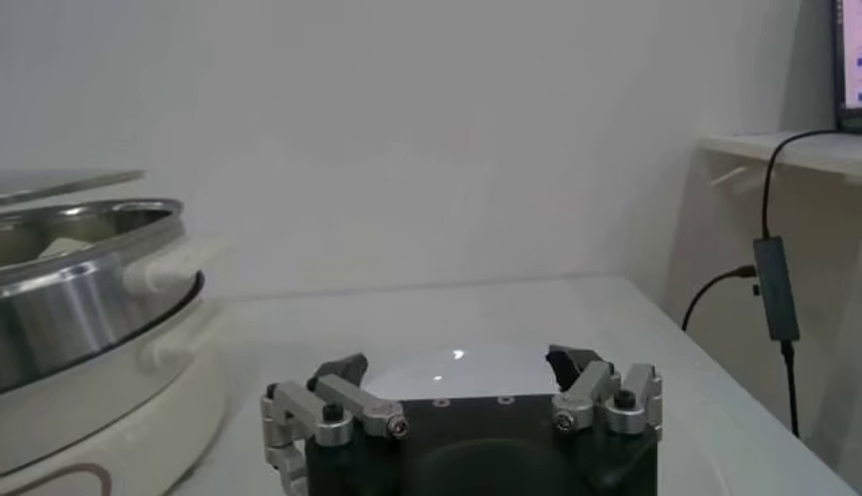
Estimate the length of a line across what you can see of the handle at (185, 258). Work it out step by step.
Actual size ≈ 8.4 cm
Edge pixels: (125, 287), (219, 242)
Size in pixels = √((219 − 125)² + (287 − 242)²) = 104 px
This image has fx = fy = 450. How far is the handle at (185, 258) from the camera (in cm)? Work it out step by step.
Distance from the camera = focal length × actual size / size in pixels = 450 × 8.4 / 104 = 36.3 cm
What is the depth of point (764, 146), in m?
0.58
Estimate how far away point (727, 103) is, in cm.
68.4
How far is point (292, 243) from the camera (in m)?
0.74
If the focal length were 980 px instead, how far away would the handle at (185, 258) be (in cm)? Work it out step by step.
Distance from the camera = focal length × actual size / size in pixels = 980 × 8.4 / 104 = 79.2 cm
